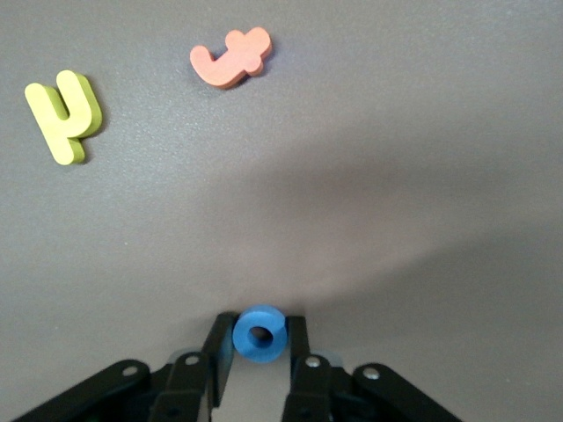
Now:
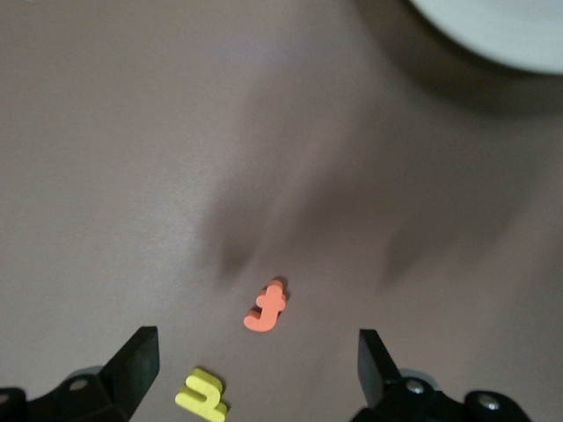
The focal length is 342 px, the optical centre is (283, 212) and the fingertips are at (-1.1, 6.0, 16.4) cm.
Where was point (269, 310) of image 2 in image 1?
[233, 59]
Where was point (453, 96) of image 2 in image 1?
out of view
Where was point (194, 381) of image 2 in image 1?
[69, 83]
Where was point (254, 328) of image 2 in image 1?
[199, 69]
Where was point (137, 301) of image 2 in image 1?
out of view
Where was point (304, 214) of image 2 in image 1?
out of view
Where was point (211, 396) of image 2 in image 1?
[77, 117]
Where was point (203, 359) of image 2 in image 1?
[103, 70]
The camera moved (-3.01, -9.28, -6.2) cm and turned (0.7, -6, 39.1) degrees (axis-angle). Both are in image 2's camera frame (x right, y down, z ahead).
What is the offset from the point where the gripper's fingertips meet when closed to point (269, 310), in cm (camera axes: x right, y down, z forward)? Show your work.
In image 1: (233, 59)
Lens distortion: small
Without the rotation = (233, 59) rotated by (-0.7, 6, -39.1) degrees = (185, 120)
Disparity in y = 120 - 310 = -190 px
Pixels from centre = 120 - 212 = -92 px
Depth = (focal length * move down - pixels from centre * move ahead) / disparity = (342 * (-9.28) - (-92) * (-6.2)) / (-190) = (-3173.76 - 570.4) / (-190) = -3744.16 / (-190) = 19.7 cm
Right of the camera = (x - centre x) * depth / focal length = (269 - 283) * 19.7 / 342 = -0.8 cm
Down from the camera = (y - centre y) * depth / focal length = (310 - 212) * 19.7 / 342 = 5.6 cm
From the fingertips = (right, down, depth) - fingertips = (-0.8, 5.6, 19.7) - (-1.1, 6.0, 16.4) = (0.3, -0.4, 3.3) cm
Is that point where the fingertips would close? no
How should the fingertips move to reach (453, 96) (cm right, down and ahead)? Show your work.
In image 1: out of view, so can't triangulate
Depth: about 17.4 cm
Right of the camera = (x - centre x) * depth / focal length = (453 - 283) * 17.4 / 342 = 8.6 cm
Down from the camera = (y - centre y) * depth / focal length = (96 - 212) * 17.4 / 342 = -5.9 cm
From the fingertips = (right, down, depth) - fingertips = (8.6, -5.9, 17.4) - (-1.1, 6.0, 16.4) = (9.7, -11.9, 1.0) cm
Is that point where the fingertips would close? no
